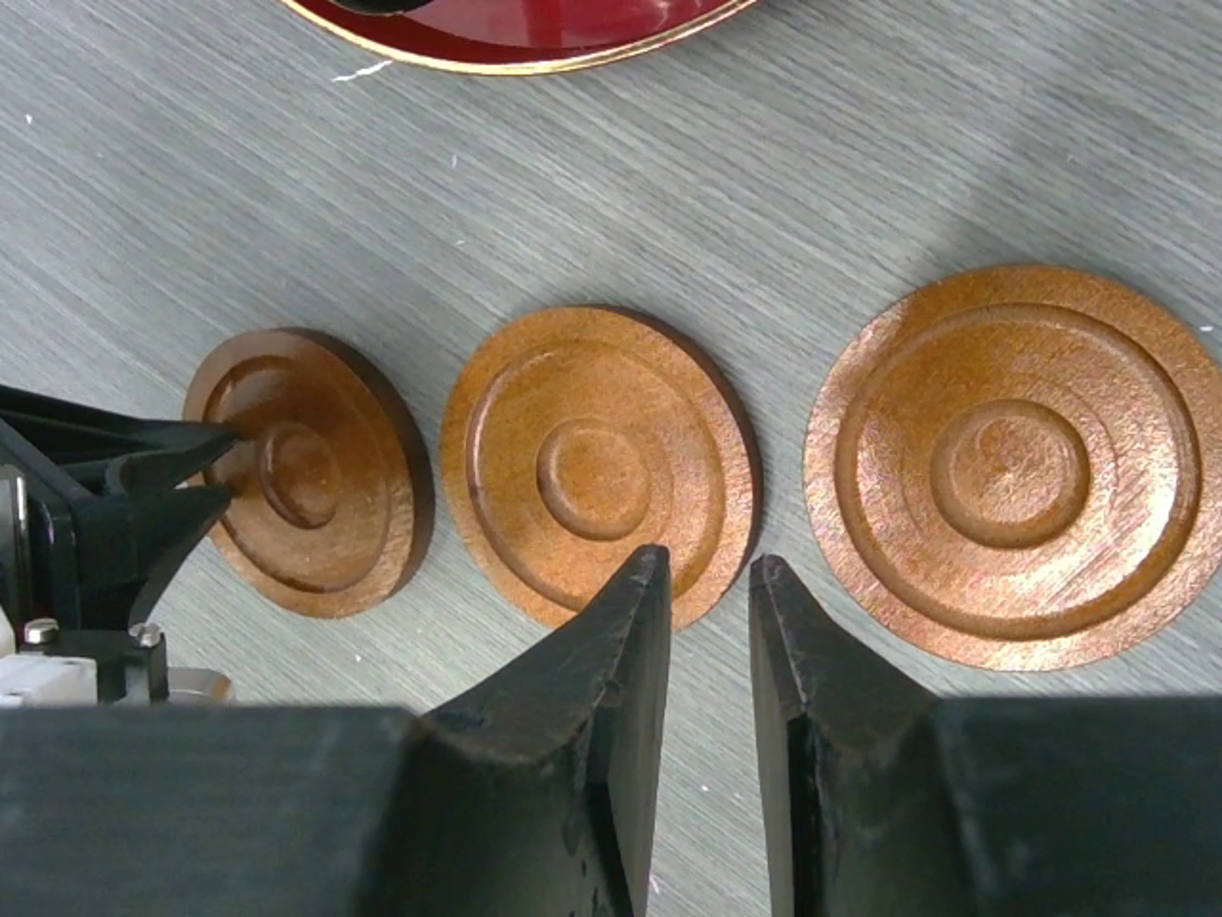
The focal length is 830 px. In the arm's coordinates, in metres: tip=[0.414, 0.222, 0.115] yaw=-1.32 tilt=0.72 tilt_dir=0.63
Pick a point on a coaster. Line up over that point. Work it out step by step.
Coaster: pixel (1028, 438)
Going straight down, the gripper lands at: (809, 468)
Error right in the image ~ 0.058 m
Error up in the image ~ 0.011 m
Image right, in the arm's axes = (cos(yaw), sin(yaw)) = (cos(-1.32), sin(-1.32)) = (0.248, -0.969)
Image up, in the arm's axes = (-sin(yaw), cos(yaw)) = (0.969, 0.248)
Move = error right * image right + error up * image up = 0.058 * (0.248, -0.969) + 0.011 * (0.969, 0.248) = (0.025, -0.053) m
New position = tip + move = (0.414, 0.222) + (0.025, -0.053) = (0.439, 0.169) m
Length of the move = sqrt(0.025**2 + (-0.053)**2) = 0.059 m
Lined up already (within 0.02 m)? 0.059 >= 0.02, so no
